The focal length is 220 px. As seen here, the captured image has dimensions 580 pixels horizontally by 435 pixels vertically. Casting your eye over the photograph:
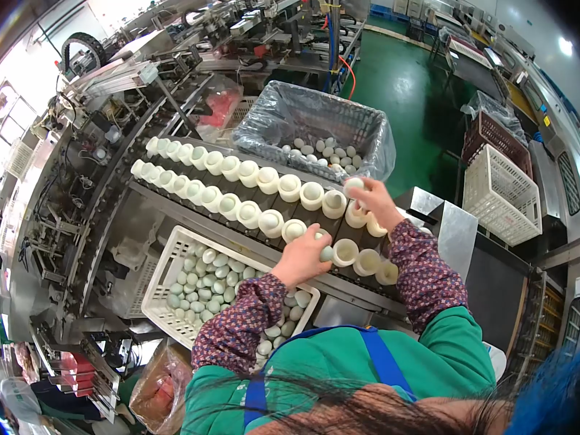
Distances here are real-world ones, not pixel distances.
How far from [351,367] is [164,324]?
0.562 m

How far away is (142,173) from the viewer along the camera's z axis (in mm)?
645

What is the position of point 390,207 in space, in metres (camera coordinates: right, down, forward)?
(0.208, -0.023, 0.426)

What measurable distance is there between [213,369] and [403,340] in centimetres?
31.1

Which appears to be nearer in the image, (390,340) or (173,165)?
(390,340)

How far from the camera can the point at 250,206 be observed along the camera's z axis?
556 mm

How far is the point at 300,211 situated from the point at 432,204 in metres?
0.414

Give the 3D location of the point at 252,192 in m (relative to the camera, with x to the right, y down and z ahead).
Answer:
(-0.108, -0.072, 0.629)

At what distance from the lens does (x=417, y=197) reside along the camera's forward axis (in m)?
0.600

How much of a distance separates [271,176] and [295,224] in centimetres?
15.1

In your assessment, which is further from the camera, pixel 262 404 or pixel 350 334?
pixel 350 334

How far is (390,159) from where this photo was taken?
72.5 centimetres

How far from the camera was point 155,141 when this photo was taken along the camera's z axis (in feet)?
2.209

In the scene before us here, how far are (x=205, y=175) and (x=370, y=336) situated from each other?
2.052ft

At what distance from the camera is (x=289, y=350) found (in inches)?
12.50

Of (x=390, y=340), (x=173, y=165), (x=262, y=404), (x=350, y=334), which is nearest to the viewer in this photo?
(x=262, y=404)

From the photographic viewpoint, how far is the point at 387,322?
1.625 ft

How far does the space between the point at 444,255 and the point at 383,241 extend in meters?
0.171

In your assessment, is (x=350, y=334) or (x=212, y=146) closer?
(x=350, y=334)

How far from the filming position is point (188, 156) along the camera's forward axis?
646mm

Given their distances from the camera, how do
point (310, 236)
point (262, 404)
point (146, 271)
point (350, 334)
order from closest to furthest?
point (262, 404) < point (350, 334) < point (310, 236) < point (146, 271)

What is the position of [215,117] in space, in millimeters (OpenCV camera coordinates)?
(-497, -683, 1337)

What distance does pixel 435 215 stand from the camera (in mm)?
563
